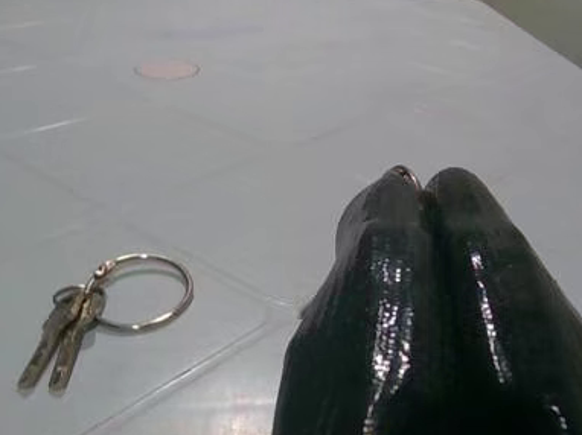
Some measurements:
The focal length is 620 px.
pixel (567, 215) vs pixel (73, 110) closest - pixel (567, 215)
farther from lens, pixel (134, 230) or pixel (81, 152) - pixel (81, 152)
pixel (372, 225) distance to camera - 0.075 metres
deeper object, pixel (270, 294) vs pixel (270, 204) - pixel (270, 204)
true distance pixel (81, 152) to pixel (270, 294) - 0.167 metres
